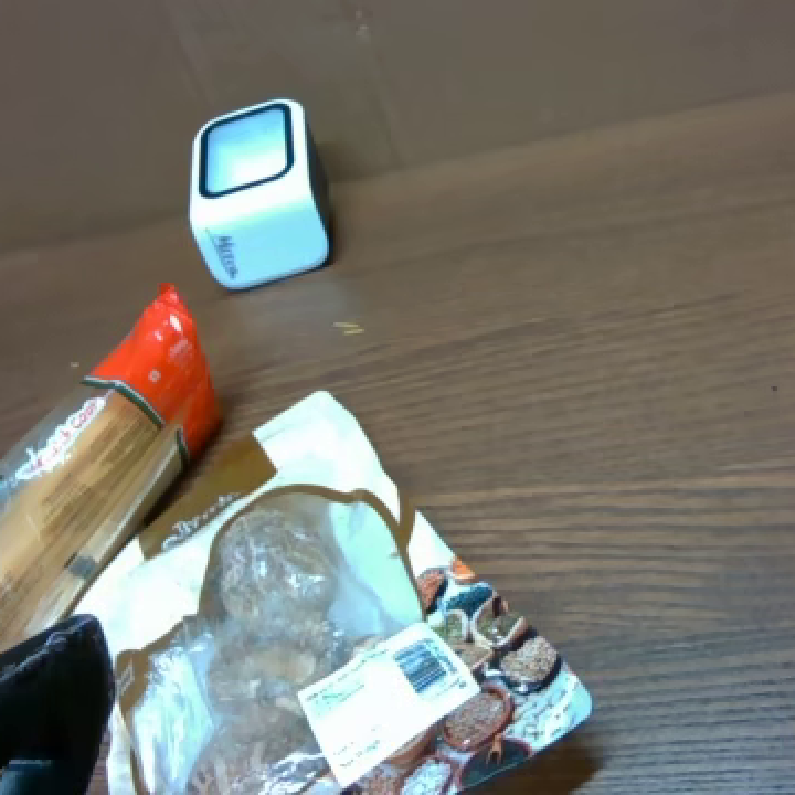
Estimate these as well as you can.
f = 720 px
What's the distance from the claw tips to the packet at (332, 665)?
A) 2 centimeters
B) 3 centimeters
C) 7 centimeters
D) 16 centimeters
-> D
how far is the printed barcode at (425, 665) off the gripper centerline, left or right? Round it.
-> left: 1 centimeter
Please tell me the depth of the printed barcode at (425, 665) as seen from the camera.
A) 116 centimeters
B) 39 centimeters
C) 67 centimeters
D) 23 centimeters
-> D
Report the printed barcode at (425, 665)'s offset above or below the gripper's aim line in the tool frame.
A) up: 10 centimeters
B) down: 10 centimeters
-> B
